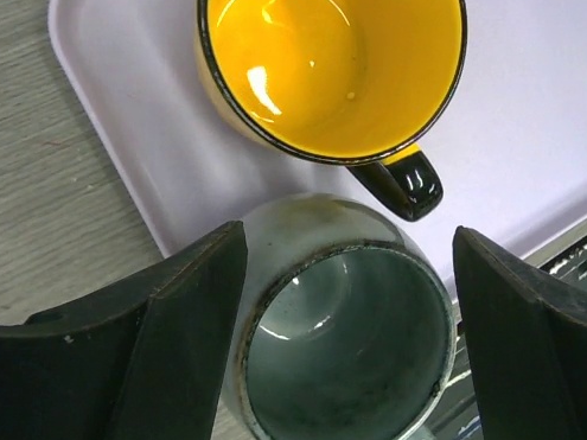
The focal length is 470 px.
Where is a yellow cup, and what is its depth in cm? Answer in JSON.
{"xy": [331, 19], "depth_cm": 22.0}
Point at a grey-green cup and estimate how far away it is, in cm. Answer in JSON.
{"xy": [345, 363], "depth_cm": 21.2}
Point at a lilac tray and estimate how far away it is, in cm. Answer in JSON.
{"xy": [544, 72], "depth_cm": 28.3}
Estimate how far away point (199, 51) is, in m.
0.136
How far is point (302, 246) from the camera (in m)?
0.150
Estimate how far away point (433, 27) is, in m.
0.169
